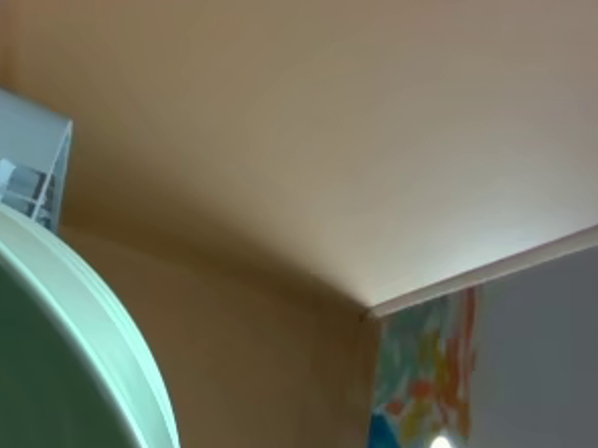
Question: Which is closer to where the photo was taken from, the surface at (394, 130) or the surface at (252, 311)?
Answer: the surface at (394, 130)

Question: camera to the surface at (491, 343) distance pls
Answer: about 87.1 inches

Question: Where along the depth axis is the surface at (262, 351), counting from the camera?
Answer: about 44.8 inches

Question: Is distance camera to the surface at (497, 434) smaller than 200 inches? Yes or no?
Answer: yes

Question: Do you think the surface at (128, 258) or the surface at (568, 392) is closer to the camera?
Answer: the surface at (128, 258)

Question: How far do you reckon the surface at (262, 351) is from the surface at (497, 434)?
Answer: about 51.6 inches

